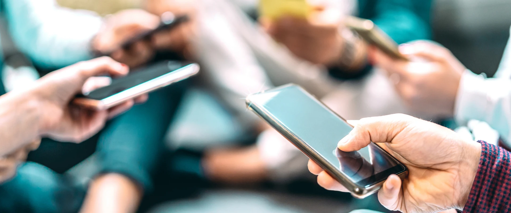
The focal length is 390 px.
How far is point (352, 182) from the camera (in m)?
0.29
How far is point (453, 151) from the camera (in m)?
0.30
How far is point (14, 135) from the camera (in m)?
0.38
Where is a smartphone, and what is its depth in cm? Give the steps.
Location: (324, 139)
Opposite edges: (258, 93), (403, 177)
Apparent size = sqrt((403 - 258)**2 + (177 - 93)**2) = 168 px
Real size ~ 14.0 cm
Distance from the camera = focal length * real size / apparent size = 390 * 14.0 / 168 = 32.5 cm
